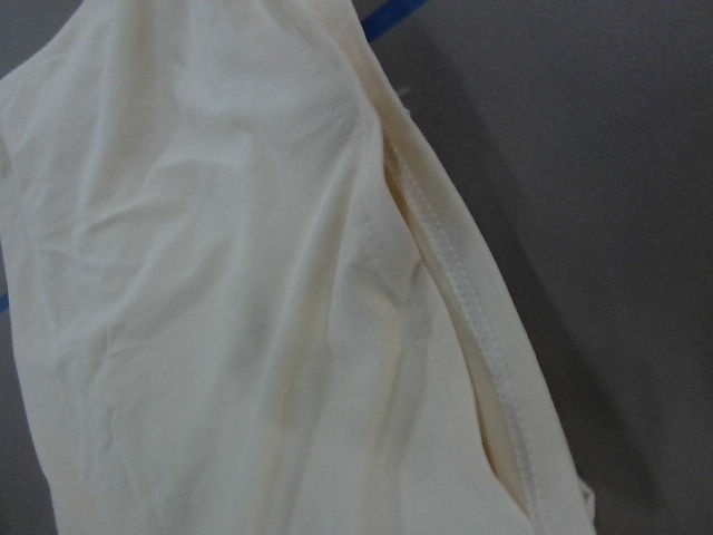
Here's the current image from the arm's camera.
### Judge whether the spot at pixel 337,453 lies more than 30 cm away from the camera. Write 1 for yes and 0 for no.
0

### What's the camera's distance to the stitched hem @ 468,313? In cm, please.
about 18.8 cm

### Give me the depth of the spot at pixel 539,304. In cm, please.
about 17.9 cm

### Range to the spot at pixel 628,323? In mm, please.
about 165 mm

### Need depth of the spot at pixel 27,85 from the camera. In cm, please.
about 30.0 cm

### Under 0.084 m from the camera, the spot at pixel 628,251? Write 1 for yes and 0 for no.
0

